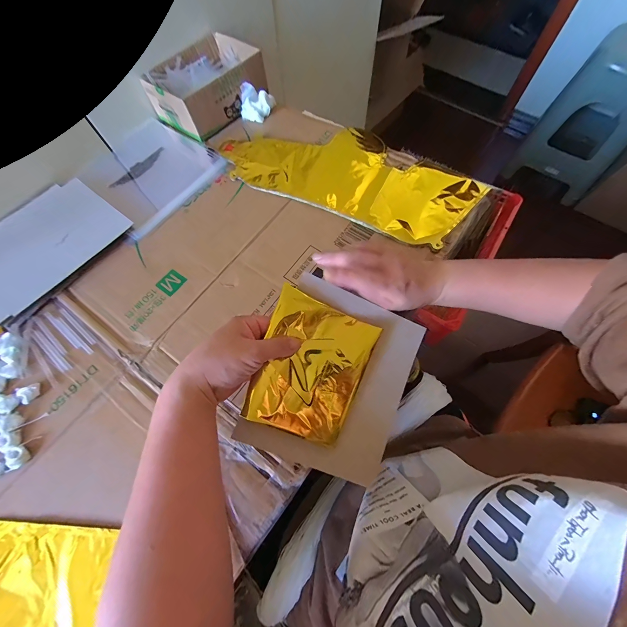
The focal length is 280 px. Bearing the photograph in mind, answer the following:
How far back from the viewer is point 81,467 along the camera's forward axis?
301 millimetres

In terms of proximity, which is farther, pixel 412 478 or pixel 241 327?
pixel 412 478

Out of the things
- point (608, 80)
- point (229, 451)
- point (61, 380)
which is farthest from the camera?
point (608, 80)

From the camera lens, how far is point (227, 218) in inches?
17.10

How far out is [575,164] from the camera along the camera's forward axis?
4.544 feet

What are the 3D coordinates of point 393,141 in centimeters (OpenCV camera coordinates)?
(49.6, -106.9, 172.4)

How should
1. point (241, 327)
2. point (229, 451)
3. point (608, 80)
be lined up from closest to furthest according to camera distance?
1. point (241, 327)
2. point (229, 451)
3. point (608, 80)

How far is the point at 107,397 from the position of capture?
33.4 centimetres

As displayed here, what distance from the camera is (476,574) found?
0.188 m

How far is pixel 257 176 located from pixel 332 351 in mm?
330

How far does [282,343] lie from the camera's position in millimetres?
287

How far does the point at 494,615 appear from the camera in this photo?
0.167 m

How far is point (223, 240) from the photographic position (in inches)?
16.36

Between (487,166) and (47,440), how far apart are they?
202.5cm

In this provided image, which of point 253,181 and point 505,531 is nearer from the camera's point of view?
point 505,531

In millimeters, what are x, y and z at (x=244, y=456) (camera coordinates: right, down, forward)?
(-77, 160, 312)

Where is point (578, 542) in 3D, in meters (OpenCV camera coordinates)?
(0.155, 0.134, 0.163)

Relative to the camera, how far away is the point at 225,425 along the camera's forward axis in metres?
0.321

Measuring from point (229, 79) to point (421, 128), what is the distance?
149.0 centimetres

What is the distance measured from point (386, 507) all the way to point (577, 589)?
6.71 inches

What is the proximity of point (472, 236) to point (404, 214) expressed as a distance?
0.395 metres

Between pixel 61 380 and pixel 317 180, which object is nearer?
pixel 61 380

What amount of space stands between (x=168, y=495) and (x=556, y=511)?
260 millimetres
